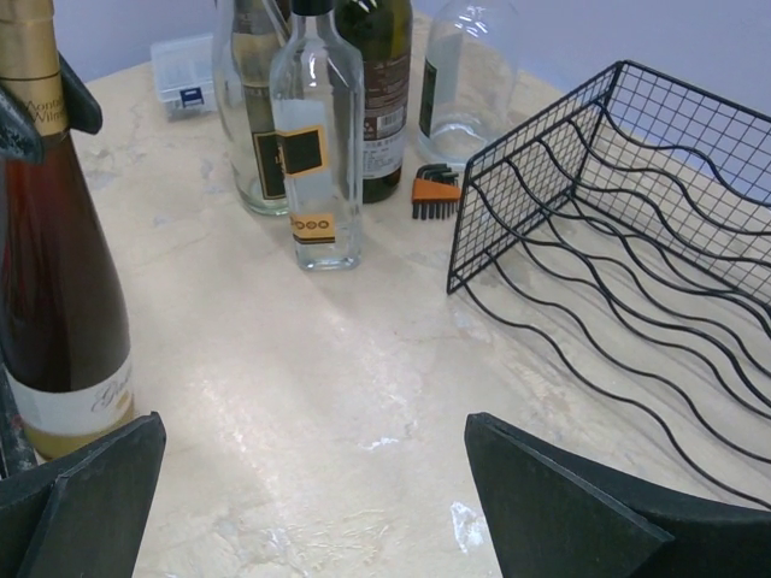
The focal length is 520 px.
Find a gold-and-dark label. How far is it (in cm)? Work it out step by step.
Position in the image: (311, 225)
Opposite edges: (292, 228), (334, 228)
Size in pixels = 334 - 292 = 42 px
True size: about 3.7 cm
Depth = focal length * true size / size in pixels = 520 * 3.7 / 42 = 45.8 cm
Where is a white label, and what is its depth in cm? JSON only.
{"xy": [81, 412], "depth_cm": 31.2}
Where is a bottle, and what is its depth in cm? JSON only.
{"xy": [59, 301], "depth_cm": 27.0}
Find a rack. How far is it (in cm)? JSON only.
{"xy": [641, 222], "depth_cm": 51.6}
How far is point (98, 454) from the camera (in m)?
0.103
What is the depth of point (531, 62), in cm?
70.4
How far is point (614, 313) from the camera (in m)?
0.451
